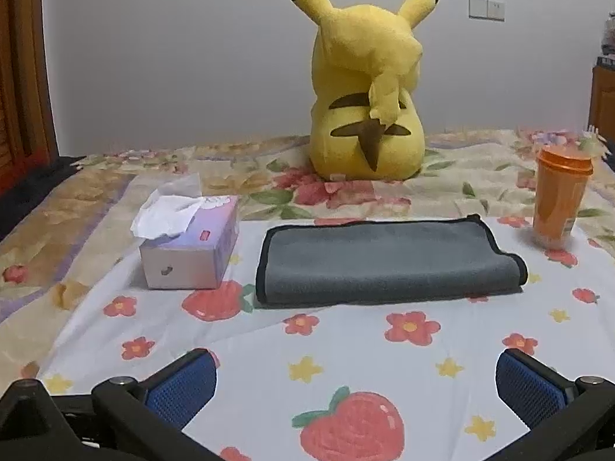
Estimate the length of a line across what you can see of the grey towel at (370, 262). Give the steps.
Physical size ≈ 29.8 cm
Endpoints: (257, 268), (515, 255)
Size in the image = √((515 − 257)² + (268 − 255)²) = 258 px
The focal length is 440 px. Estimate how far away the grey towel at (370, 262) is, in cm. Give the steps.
Depth = focal length × physical size / size in the image = 440 × 29.8 / 258 = 50.8 cm
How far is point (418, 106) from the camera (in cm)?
181.8
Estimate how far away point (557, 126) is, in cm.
191.9
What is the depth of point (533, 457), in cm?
6.5
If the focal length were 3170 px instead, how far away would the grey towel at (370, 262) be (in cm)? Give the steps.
Depth = focal length × physical size / size in the image = 3170 × 29.8 / 258 = 366.1 cm
